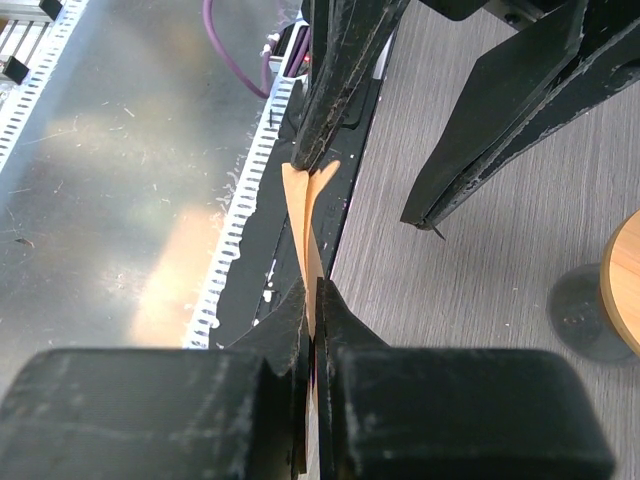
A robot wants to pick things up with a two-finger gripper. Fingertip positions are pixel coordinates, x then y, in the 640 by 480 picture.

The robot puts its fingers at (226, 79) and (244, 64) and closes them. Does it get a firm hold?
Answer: Yes

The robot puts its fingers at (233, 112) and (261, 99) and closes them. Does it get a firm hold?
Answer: No

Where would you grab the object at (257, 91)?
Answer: [[233, 85], [251, 70]]

